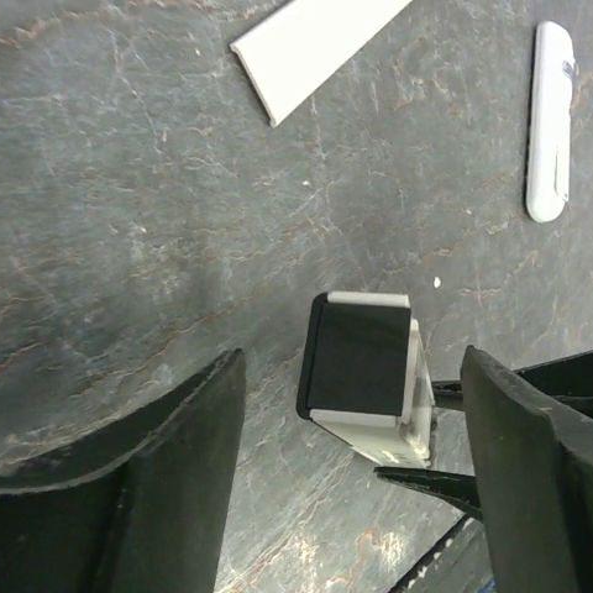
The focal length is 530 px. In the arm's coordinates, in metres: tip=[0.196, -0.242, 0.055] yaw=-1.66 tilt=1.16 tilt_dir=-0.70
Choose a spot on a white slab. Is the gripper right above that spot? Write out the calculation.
White slab: at (309, 37)
Spot straight below the gripper: (240, 353)
Gap right in the picture ≈ 0.027 m
Gap up in the picture ≈ 0.113 m
Picture right, in the arm's axes = (cos(yaw), sin(yaw)) = (cos(-1.66), sin(-1.66)) = (-0.089, -0.996)
Picture up, in the arm's axes = (-sin(yaw), cos(yaw)) = (0.996, -0.089)
Move = gap right × picture right + gap up × picture up = 0.027 × (-0.089, -0.996) + 0.113 × (0.996, -0.089) = (0.110, -0.037) m
Target = tip + move = (0.196, -0.242) + (0.110, -0.037) = (0.306, -0.279) m
Distance to move = √(0.110² + (-0.037)²) = 0.116 m
Lined up (within 0.02 m)? 0.116 ≥ 0.02, so no
